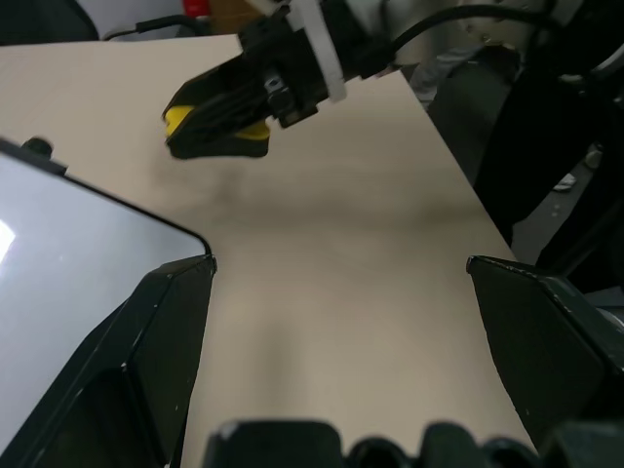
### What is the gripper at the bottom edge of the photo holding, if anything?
Nothing

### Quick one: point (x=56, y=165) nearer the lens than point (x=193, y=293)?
no

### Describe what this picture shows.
A wrist-camera view looks over a pale tabletop with a glossy white panel on the left, while another robot arm near the top holds a black and yellow object.

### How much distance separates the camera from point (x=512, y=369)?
8.2 centimetres

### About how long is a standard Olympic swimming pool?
An Olympic swimming pool is 50 metres long.

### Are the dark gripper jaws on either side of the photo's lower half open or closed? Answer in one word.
Open

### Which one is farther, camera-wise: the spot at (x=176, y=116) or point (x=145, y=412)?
the spot at (x=176, y=116)

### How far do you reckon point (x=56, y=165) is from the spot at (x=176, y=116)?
7.4 centimetres

